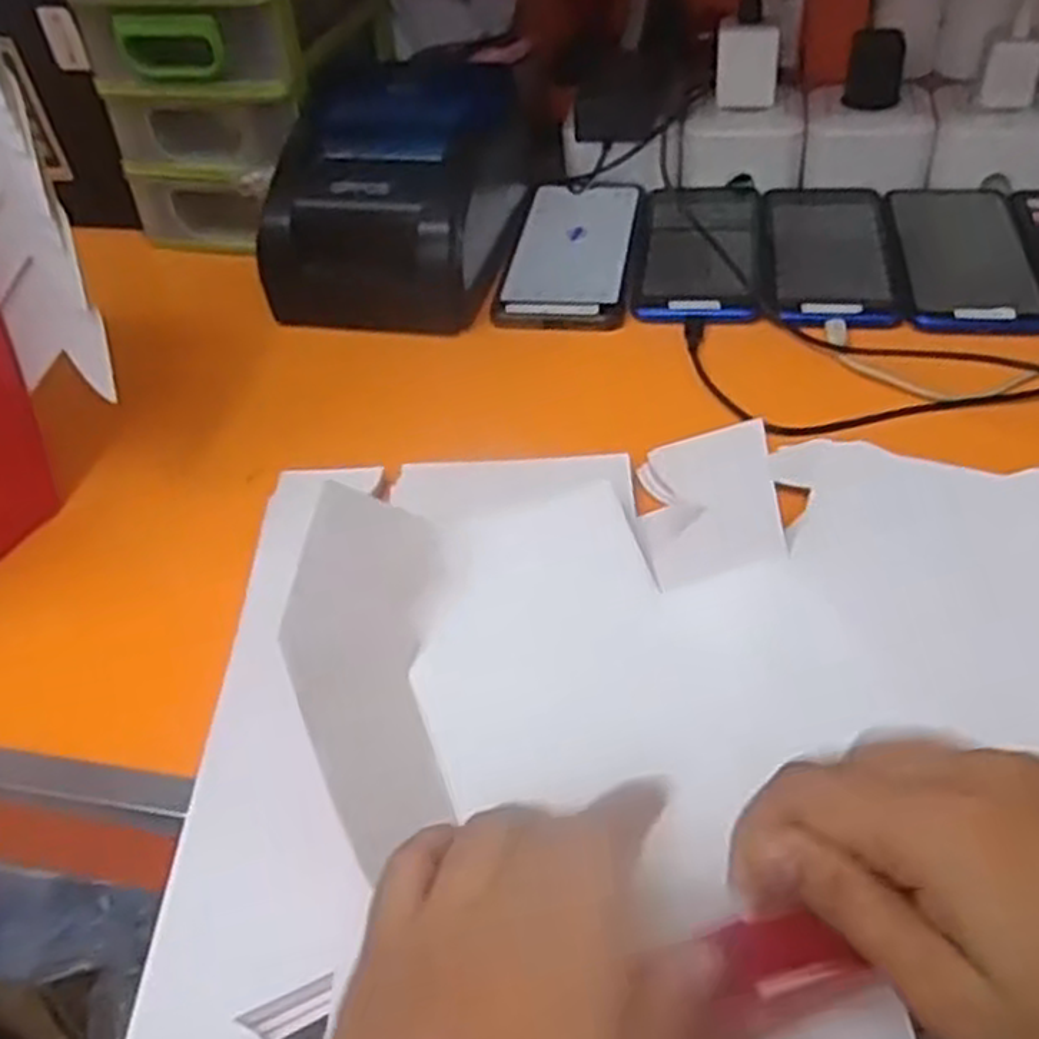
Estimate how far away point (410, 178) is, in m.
0.59
